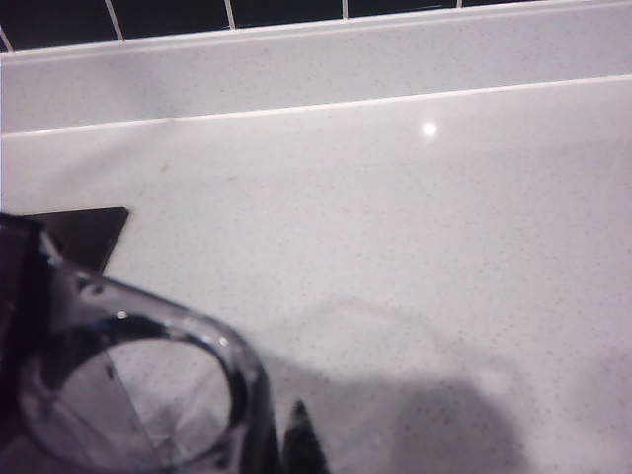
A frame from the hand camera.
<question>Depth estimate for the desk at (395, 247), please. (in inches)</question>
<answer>From where the picture was taken, the desk at (395, 247) is about 8.4 in away.</answer>
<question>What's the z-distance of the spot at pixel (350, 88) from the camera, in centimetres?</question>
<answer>The spot at pixel (350, 88) lies at roughly 32.5 cm from the camera.</answer>
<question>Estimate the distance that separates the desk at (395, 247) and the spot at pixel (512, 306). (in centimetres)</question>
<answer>A string stretched from the desk at (395, 247) to the spot at pixel (512, 306) would measure 5.7 cm.</answer>
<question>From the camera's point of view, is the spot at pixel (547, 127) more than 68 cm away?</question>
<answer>No.</answer>
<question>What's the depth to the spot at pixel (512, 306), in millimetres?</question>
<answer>The spot at pixel (512, 306) appears at a camera distance of 183 mm.</answer>
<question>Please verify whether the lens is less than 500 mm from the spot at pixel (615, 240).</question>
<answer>Yes.</answer>
